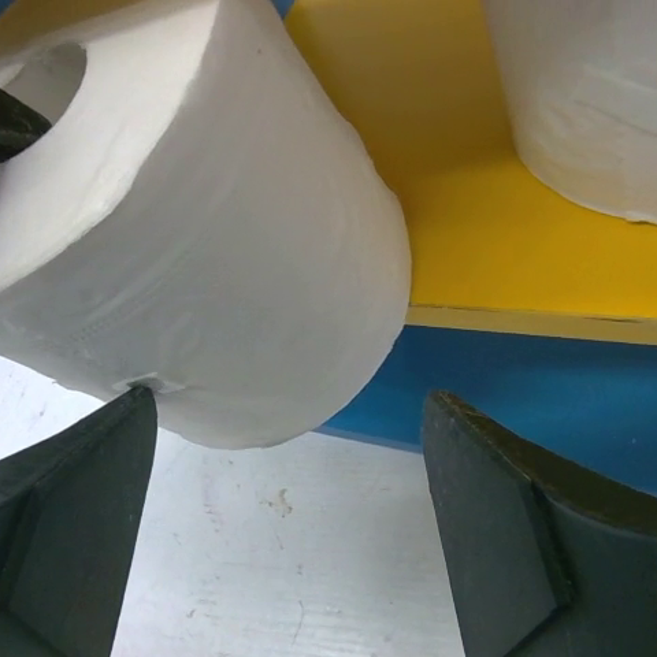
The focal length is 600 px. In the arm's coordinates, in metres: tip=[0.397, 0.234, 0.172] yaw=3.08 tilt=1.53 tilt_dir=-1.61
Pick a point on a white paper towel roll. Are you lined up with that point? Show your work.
White paper towel roll: pixel (174, 256)
Where the gripper would land if lowered straight down: (288, 400)
Gap right in the image ≈ 0.003 m
Gap up in the image ≈ 0.002 m
Image right, in the arm's axes = (cos(yaw), sin(yaw)) = (cos(3.08), sin(3.08)) = (-0.998, 0.062)
Image up, in the arm's axes = (-sin(yaw), cos(yaw)) = (-0.062, -0.998)
Move = gap right × image right + gap up × image up = 0.003 × (-0.998, 0.062) + 0.002 × (-0.062, -0.998) = (-0.003, -0.002) m
Goal = tip + move = (0.397, 0.234) + (-0.003, -0.002) = (0.394, 0.232) m
Distance to move = √((-0.003)² + (-0.002)²) = 0.004 m
Lined up (within 0.02 m)? 0.004 < 0.02, so yes
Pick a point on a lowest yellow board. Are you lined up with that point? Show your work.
Lowest yellow board: pixel (533, 266)
Where the gripper would land if lowered straight down: (288, 400)
Gap right in the image ≈ 0.065 m
Gap up in the image ≈ 0.039 m
Image right, in the arm's axes = (cos(yaw), sin(yaw)) = (cos(3.08), sin(3.08)) = (-0.998, 0.062)
Image up, in the arm's axes = (-sin(yaw), cos(yaw)) = (-0.062, -0.998)
Move = gap right × image right + gap up × image up = 0.065 × (-0.998, 0.062) + 0.039 × (-0.062, -0.998) = (-0.067, -0.035) m
Goal = tip + move = (0.397, 0.234) + (-0.067, -0.035) = (0.330, 0.199) m
Distance to move = √((-0.067)² + (-0.035)²) = 0.076 m
Lined up (within 0.02 m)? 0.076 ≥ 0.02, so no
